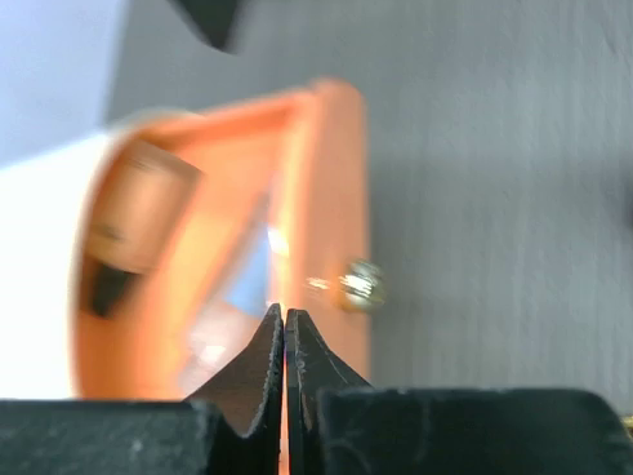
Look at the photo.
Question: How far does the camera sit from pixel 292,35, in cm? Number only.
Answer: 51.7

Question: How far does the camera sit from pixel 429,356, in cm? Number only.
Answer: 38.7

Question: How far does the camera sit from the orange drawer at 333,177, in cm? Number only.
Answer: 21.5

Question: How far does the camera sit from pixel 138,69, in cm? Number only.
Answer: 62.1

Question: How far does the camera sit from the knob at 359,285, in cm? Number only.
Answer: 20.4

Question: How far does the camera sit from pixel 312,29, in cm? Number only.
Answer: 50.7

